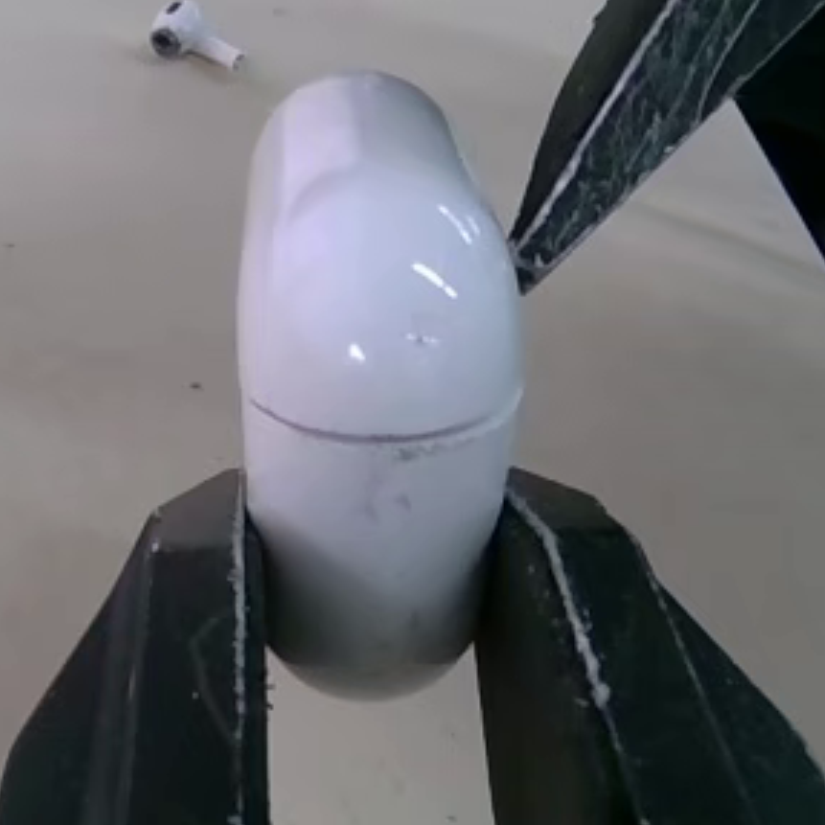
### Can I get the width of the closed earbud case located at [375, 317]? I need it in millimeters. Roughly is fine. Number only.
19

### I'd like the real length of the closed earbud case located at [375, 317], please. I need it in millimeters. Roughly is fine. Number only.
50

